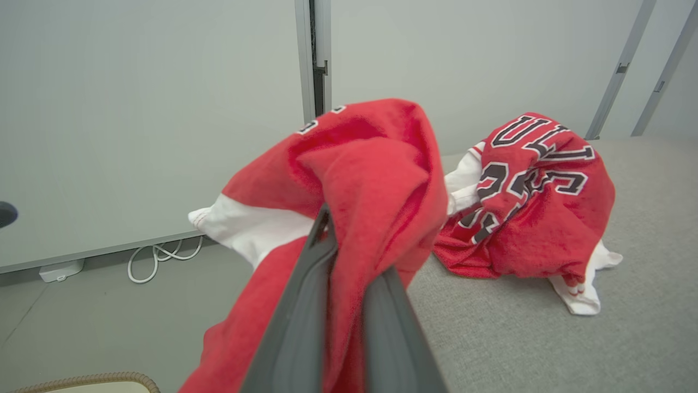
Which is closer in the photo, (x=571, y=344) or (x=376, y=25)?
(x=571, y=344)

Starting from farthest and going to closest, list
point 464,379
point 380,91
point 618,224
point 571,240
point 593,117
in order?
1. point 593,117
2. point 380,91
3. point 618,224
4. point 571,240
5. point 464,379

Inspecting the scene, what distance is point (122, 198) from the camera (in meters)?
0.642

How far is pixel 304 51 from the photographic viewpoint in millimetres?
612

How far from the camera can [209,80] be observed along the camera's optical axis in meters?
0.581

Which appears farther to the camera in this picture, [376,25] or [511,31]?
[511,31]

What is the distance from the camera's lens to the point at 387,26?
0.632m

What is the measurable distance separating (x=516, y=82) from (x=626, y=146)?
400mm

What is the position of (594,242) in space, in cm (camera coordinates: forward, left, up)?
(21.3, -20.5, -4.0)

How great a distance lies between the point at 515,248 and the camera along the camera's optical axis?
22.5 centimetres

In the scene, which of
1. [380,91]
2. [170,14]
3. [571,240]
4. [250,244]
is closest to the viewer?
[250,244]

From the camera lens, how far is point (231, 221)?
13.8 centimetres

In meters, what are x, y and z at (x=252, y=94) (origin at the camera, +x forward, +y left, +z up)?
(0.623, 0.222, 0.235)

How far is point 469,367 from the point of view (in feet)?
0.619

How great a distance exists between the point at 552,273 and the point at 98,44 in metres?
0.790

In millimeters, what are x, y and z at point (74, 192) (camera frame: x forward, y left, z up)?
(601, 642, 4)

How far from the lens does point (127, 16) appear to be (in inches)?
18.97

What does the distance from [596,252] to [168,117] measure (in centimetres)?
76.3

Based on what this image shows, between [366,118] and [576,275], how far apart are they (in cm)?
23.5

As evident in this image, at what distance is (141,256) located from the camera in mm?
769

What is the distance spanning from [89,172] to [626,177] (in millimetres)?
1053

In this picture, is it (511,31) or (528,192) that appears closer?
(528,192)

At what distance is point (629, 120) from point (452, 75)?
816 mm
